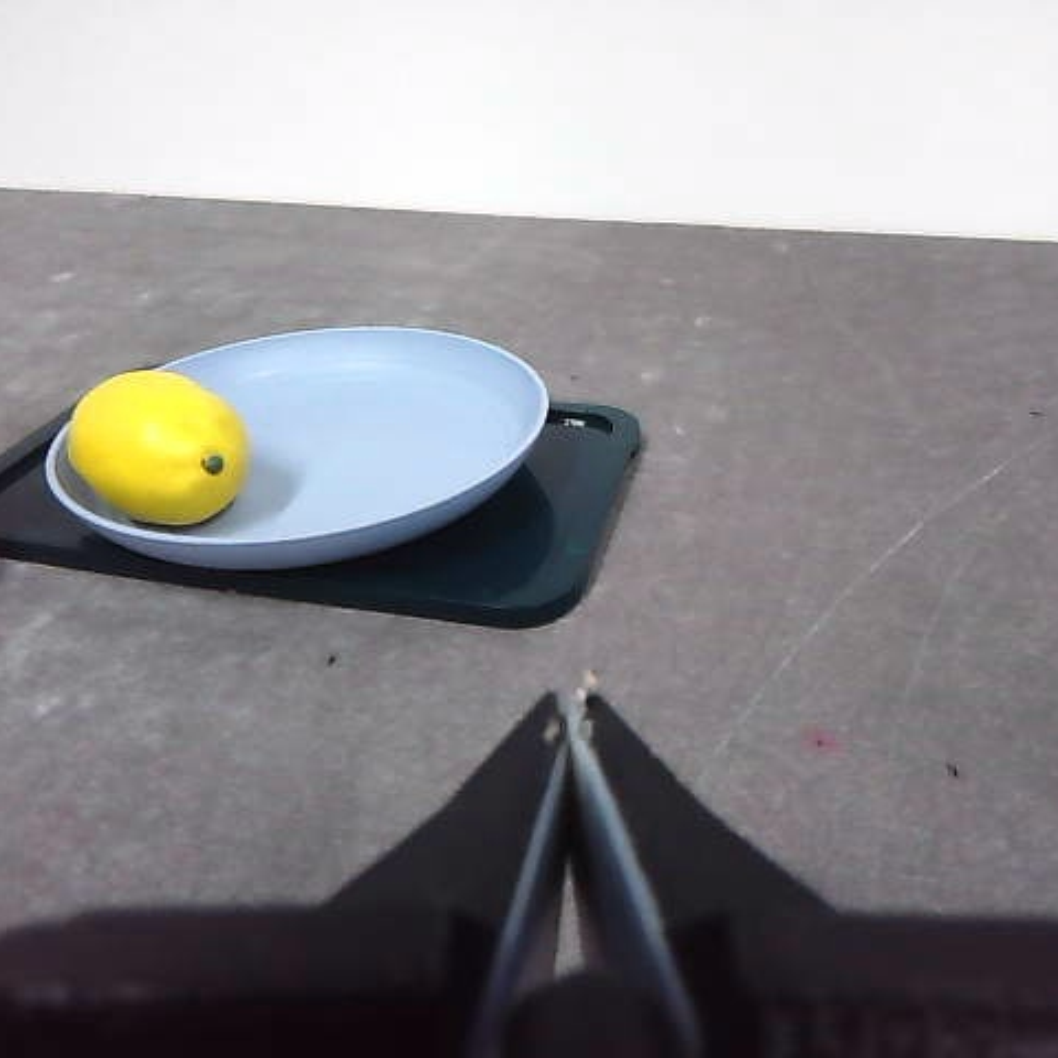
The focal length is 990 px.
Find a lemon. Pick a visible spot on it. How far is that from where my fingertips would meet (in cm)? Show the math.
Where the fingertips would meet: pixel (578, 764), depth ≈ 12.3 cm
Lemon: pixel (159, 446), depth ≈ 35.3 cm
Forward = object depth - fingertip depth = 35.3 - 12.3 = 23.0 cm
Right of the fingertips ≈ -14.7 cm
Down from the fingertips ≈ -5.8 cm
Distance = sqrt(forward^2 + right^2 + down^2) = sqrt(23.0^2 + (-14.7)^2 + (-5.8)^2) = 27.9 cm
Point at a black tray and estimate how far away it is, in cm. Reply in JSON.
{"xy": [505, 567], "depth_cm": 36.6}
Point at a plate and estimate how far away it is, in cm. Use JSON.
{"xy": [389, 430], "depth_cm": 45.0}
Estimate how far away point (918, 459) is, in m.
0.441
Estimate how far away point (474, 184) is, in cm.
77.6
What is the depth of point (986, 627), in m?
0.342
